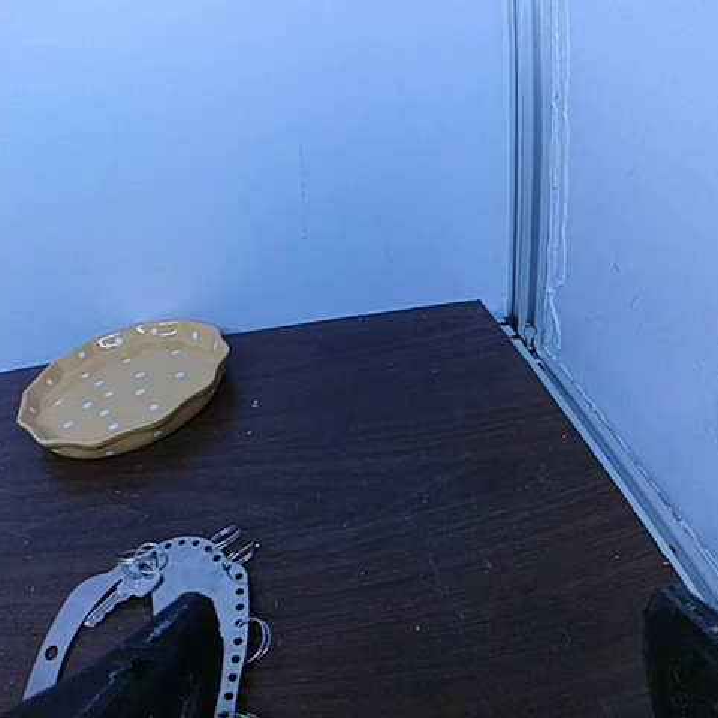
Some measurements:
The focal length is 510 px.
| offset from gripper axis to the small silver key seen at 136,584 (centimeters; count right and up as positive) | [-15.6, -11.5] |
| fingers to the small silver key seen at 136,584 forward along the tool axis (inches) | 3.7 |
